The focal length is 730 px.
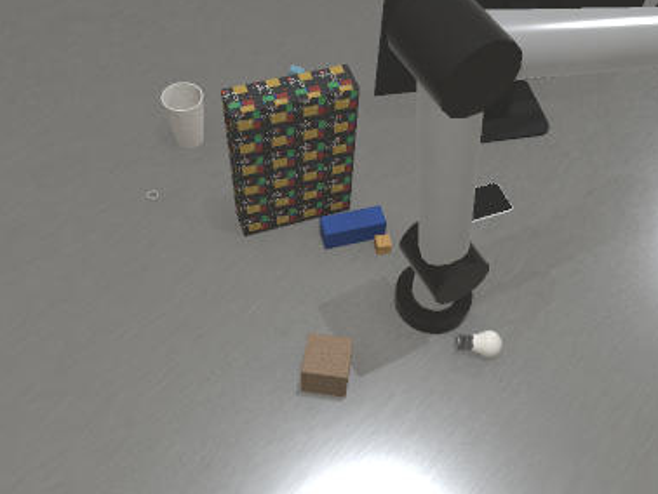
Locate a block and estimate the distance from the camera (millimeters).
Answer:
(352, 226), 1280 millimeters

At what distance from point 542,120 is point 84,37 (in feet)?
3.262

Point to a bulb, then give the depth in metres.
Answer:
(479, 343), 1.167 metres

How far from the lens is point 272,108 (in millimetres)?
1086

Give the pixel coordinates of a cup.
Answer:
(185, 120)

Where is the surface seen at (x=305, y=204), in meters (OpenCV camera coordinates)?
(-0.041, -0.076, 1.300)

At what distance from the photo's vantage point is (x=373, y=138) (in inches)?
57.68

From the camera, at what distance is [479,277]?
3.698 ft

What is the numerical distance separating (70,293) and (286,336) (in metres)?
0.368

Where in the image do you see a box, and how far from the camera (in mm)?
(326, 364), 1099 mm

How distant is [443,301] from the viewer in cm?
113.0

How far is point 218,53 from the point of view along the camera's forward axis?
1.595m

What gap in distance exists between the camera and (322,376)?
109.5 centimetres

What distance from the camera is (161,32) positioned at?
1627 mm

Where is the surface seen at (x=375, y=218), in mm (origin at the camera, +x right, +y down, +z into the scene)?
(83, -51, 1292)

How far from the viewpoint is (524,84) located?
1.556 metres
